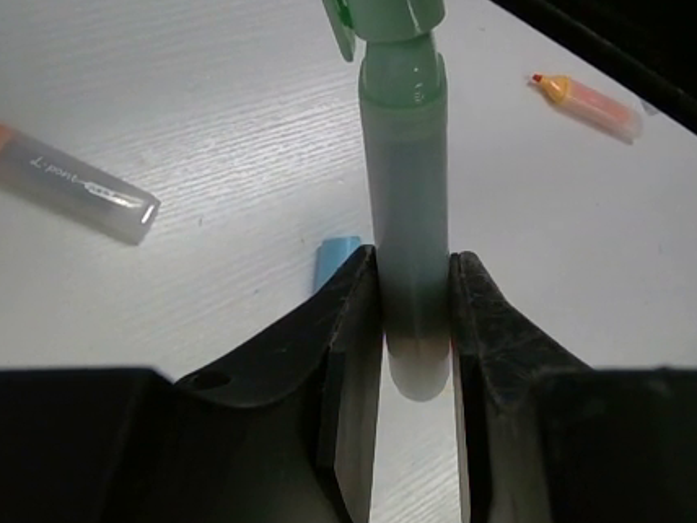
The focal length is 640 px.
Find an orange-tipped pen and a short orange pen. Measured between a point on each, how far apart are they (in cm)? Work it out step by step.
Orange-tipped pen: at (56, 175), depth: about 29.9 cm
Short orange pen: at (588, 106), depth: about 48.3 cm
Offset across the image: about 29.9 cm
Depth offset = 48.3 - 29.9 = 18.4 cm
Total distance = sqrt(offset across the image^2 + depth offset^2) = sqrt(29.9^2 + 18.4^2) = 35.1 cm
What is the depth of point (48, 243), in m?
0.299
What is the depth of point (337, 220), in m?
0.372
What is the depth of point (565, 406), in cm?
3.3
